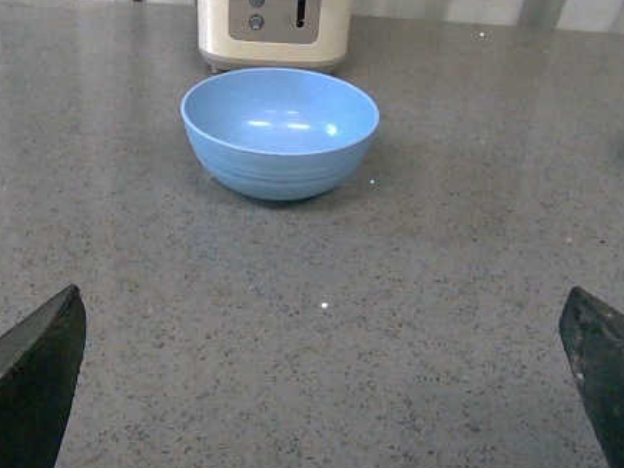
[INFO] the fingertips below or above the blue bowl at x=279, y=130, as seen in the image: Below.
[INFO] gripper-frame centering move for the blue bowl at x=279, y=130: 0.4 centimetres right, then 12.1 centimetres down.
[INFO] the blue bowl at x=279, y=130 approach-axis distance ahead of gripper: 34.1 centimetres.
